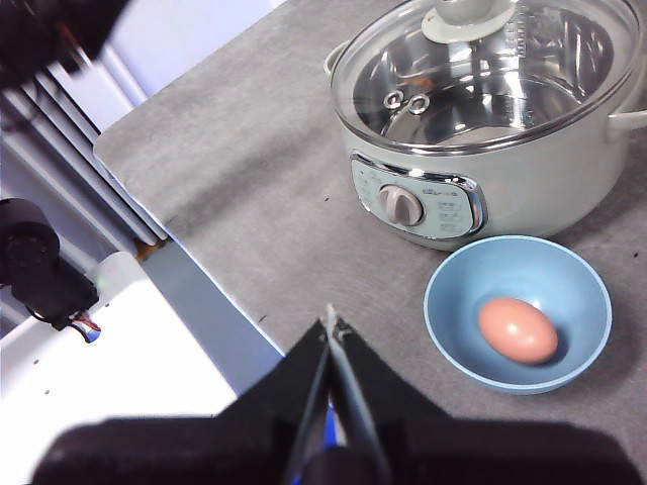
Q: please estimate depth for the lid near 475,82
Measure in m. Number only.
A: 0.455
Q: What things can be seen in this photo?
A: There is an electric cooking pot with a clear lid, a bowl with an egg in it, a grey countertop, a white surface, and dark gripper parts.
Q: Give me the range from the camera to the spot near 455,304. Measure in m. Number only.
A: 0.368
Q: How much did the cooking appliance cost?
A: The photo doesn't show its price, so I can't tell.
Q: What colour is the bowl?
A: Light blue.
